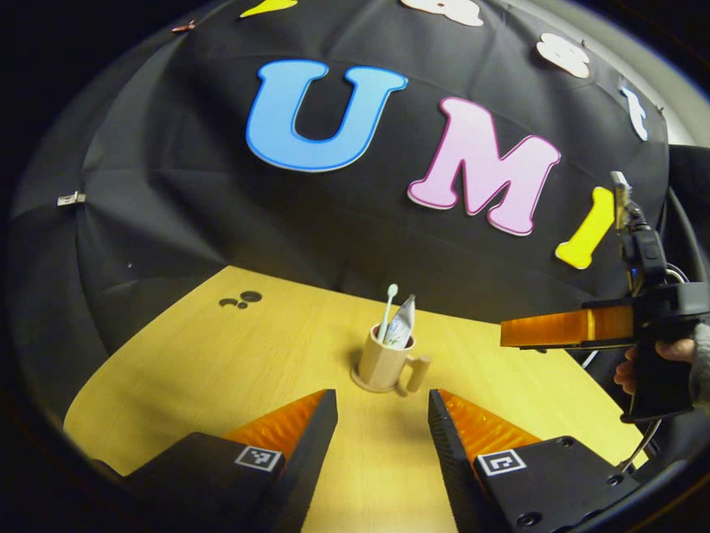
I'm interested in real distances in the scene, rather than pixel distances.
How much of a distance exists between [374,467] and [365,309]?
1.540 ft

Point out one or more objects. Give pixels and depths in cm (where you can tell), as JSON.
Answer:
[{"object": "toothbrush", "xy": [386, 308]}, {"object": "coaster", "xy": [361, 384], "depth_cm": 39.8}]

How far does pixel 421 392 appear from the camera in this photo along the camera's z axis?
40.3cm

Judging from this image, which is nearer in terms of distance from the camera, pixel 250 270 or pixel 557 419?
pixel 557 419

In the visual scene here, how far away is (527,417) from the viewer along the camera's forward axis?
0.343 metres

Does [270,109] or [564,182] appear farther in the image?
[564,182]

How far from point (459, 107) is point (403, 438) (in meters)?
0.712

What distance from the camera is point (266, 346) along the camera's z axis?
0.443 m

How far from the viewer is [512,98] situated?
0.394 metres

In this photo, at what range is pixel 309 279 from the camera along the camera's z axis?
727 millimetres

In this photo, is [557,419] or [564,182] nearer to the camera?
[557,419]

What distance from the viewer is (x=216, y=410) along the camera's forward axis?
270 mm

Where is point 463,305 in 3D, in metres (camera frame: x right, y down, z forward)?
(0.318, 0.130, 0.703)

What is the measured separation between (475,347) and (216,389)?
598 mm

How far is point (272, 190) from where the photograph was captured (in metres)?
0.555

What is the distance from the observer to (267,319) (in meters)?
0.526

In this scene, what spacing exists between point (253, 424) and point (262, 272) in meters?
0.672

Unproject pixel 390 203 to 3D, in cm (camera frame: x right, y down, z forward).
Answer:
(7.5, -16.1, 55.5)
